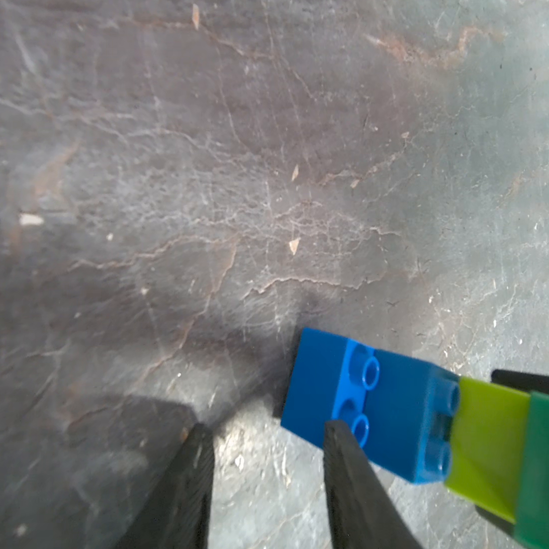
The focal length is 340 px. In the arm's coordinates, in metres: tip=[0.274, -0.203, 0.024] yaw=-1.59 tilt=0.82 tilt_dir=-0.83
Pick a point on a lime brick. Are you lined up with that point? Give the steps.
Lime brick: pixel (488, 430)
Going straight down, the gripper lands at: (239, 429)
Gap right in the image ~ 0.052 m
Gap up in the image ~ 0.003 m
Image right, in the arm's axes = (cos(yaw), sin(yaw)) = (cos(-1.59), sin(-1.59)) = (-0.019, -1.000)
Image up, in the arm's axes = (-sin(yaw), cos(yaw)) = (1.000, -0.019)
Move = gap right * image right + gap up * image up = 0.052 * (-0.019, -1.000) + 0.003 * (1.000, -0.019) = (0.002, -0.052) m
Goal = tip + move = (0.274, -0.203) + (0.002, -0.052) = (0.276, -0.255) m
Length of the move = sqrt(0.002**2 + (-0.052)**2) = 0.052 m
Lined up (within 0.02 m)? 0.052 >= 0.02, so no
